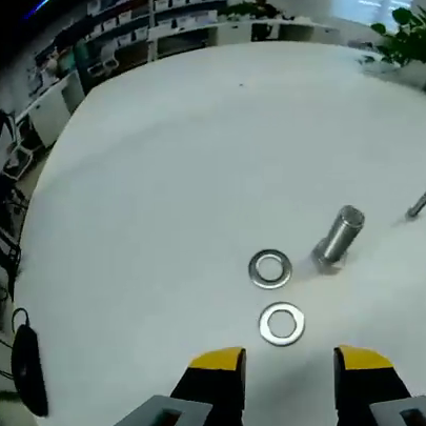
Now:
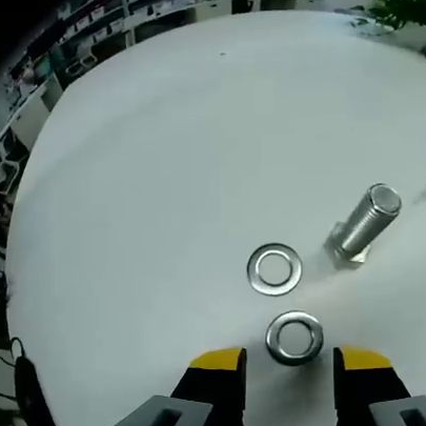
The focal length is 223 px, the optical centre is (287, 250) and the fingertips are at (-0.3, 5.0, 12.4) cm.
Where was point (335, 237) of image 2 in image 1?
[319, 248]
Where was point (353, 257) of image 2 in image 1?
[333, 263]
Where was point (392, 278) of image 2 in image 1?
[366, 284]
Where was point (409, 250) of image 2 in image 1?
[383, 264]
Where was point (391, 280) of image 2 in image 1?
[365, 286]
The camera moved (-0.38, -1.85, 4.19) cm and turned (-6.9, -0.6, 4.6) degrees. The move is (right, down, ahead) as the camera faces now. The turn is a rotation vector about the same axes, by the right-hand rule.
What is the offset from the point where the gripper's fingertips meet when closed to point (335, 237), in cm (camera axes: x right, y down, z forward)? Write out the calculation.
Same point in image 1: (319, 248)
Lens distortion: small
Corrected for the turn = (319, 248) rotated by (6.9, 0.6, -4.6) degrees = (320, 218)
Parallax in y = 218 − 237 = -19 px
Pixels from centre = 218 − 250 = -32 px
Depth = (focal length × move down − pixels from centre × move ahead) ÷ parallax = (223 × (-1.85) − (-32) × 4.19) ÷ (-19) = (-412.55 − (-134.08)) ÷ (-19) = -278.47 ÷ (-19) = 14.7 cm
Right of the camera = (x − centre x) × depth ÷ focal length = (335 − 287) × 14.7 ÷ 223 = 3.2 cm
Down from the camera = (y − centre y) × depth ÷ focal length = (237 − 250) × 14.7 ÷ 223 = -0.9 cm
Offset = (right, down, depth) − fingertips = (3.2, -0.9, 14.7) − (-0.3, 5.0, 12.4) = (3.5, -5.9, 2.3) cm
Between the fingers? no
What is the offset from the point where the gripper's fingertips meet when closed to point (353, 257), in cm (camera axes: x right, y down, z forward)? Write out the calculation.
Same point in image 1: (333, 263)
Lens distortion: small
Corrected for the turn = (333, 263) rotated by (6.9, 0.6, -4.6) degrees = (335, 232)
Parallax in y = 232 − 257 = -25 px
Pixels from centre = 232 − 250 = -18 px
Depth = (focal length × move down − pixels from centre × move ahead) ÷ parallax = (223 × (-1.85) − (-18) × 4.19) ÷ (-25) = (-412.55 − (-75.42)) ÷ (-25) = -337.13 ÷ (-25) = 13.5 cm
Right of the camera = (x − centre x) × depth ÷ focal length = (353 − 287) × 13.5 ÷ 223 = 4.0 cm
Down from the camera = (y − centre y) × depth ÷ focal length = (257 − 250) × 13.5 ÷ 223 = 0.4 cm
Offset = (right, down, depth) − fingertips = (4.0, 0.4, 13.5) − (-0.3, 5.0, 12.4) = (4.3, -4.6, 1.1) cm
Between the fingers? no
